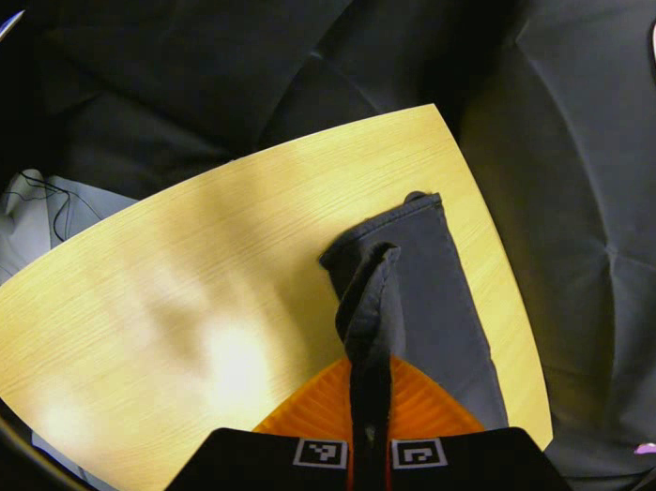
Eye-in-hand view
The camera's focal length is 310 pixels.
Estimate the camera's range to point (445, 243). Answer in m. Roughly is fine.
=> 0.36
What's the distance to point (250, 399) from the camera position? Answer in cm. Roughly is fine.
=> 25
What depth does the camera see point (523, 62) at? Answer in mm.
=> 241
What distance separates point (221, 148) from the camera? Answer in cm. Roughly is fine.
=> 71
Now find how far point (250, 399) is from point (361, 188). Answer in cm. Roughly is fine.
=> 28
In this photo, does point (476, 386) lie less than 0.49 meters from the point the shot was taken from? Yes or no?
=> yes
